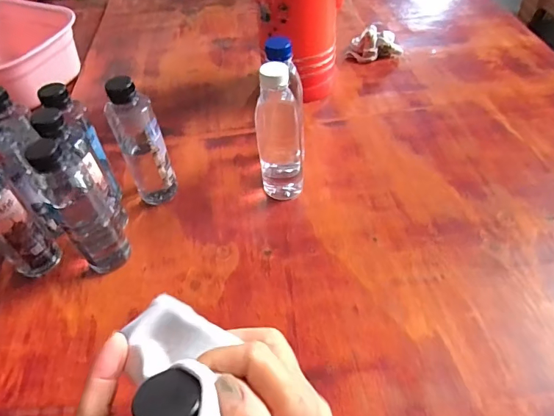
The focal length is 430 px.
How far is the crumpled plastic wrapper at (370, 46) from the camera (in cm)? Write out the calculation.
Edge pixels: (346, 57), (400, 45)
Actual span ≈ 10.5 cm
Span in the image = √((400 − 346)² + (57 − 45)²) = 55 px
Depth = focal length × actual span ÷ span in the image = 430 × 10.5 ÷ 55 = 82.1 cm
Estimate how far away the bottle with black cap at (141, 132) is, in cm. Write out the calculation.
Edge pixels: (116, 76), (162, 202)
Actual span ≈ 17.2 cm
Span in the image = √((162 − 116)² + (202 − 76)²) = 134 px
Depth = focal length × actual span ÷ span in the image = 430 × 17.2 ÷ 134 = 55.2 cm
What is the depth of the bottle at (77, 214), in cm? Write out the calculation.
Edge pixels: (37, 140), (117, 269)
Actual span ≈ 17.0 cm
Span in the image = √((117 − 37)² + (269 − 140)²) = 152 px
Depth = focal length × actual span ÷ span in the image = 430 × 17.0 ÷ 152 = 48.1 cm
